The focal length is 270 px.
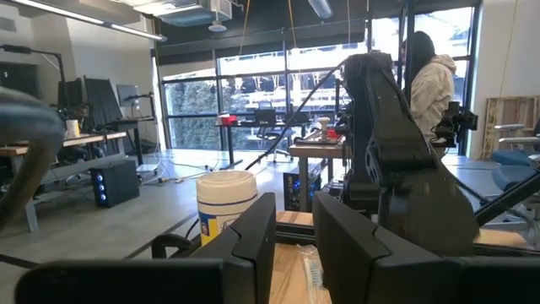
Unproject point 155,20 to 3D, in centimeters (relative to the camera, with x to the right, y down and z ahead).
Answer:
(-227.5, -262.5, 531.8)

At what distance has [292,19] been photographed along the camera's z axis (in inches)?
182.41

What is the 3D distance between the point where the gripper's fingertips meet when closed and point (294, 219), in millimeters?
690

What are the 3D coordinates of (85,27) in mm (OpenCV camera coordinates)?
(-3094, -2114, 4497)

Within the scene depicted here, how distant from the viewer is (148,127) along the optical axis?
15.845ft

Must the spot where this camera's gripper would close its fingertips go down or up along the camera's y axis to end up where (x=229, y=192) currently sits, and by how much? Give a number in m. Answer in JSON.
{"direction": "down", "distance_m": 0.044}

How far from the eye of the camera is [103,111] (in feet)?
12.656

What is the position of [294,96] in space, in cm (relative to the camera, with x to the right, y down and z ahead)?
(39.8, -103.1, 487.3)

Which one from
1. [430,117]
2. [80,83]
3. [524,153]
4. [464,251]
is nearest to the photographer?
[464,251]

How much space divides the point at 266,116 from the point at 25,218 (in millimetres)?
3215

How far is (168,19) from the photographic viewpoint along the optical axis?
4.760 meters

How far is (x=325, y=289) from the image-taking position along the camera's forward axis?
19.76 inches

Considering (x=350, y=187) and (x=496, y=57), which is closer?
(x=350, y=187)

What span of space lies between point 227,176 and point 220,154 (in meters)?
4.812

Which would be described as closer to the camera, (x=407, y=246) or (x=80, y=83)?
(x=407, y=246)

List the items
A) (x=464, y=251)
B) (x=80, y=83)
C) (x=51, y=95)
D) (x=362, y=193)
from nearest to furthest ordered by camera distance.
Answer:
1. (x=464, y=251)
2. (x=362, y=193)
3. (x=80, y=83)
4. (x=51, y=95)

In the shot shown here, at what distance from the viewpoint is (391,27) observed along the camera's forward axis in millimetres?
4218

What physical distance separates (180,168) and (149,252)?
2594 mm

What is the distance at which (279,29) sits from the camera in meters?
4.730

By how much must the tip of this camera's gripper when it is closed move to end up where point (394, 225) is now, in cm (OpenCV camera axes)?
(12.6, 5.9, 19.1)

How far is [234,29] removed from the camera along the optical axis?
4965 mm

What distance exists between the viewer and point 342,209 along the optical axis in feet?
0.283

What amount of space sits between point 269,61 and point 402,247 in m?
5.109

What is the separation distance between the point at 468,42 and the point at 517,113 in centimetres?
128.7

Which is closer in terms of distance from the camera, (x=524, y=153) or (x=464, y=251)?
(x=464, y=251)

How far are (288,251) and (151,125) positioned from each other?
191.10 inches

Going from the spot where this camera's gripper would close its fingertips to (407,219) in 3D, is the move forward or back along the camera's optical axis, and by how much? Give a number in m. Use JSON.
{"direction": "forward", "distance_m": 0.160}
